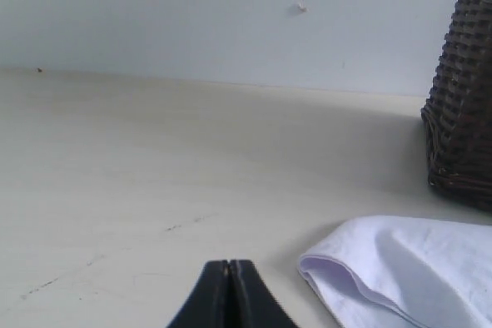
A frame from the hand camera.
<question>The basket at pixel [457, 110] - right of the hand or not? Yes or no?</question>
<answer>Yes.</answer>
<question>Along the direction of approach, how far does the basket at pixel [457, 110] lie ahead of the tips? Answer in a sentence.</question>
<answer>Counting only the direction the gripper points, the basket at pixel [457, 110] is ahead of the jaw tips by 32.5 cm.</answer>
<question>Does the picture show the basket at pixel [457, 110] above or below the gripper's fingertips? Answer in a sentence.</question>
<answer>The basket at pixel [457, 110] appears above the gripper's fingertips in the picture.</answer>
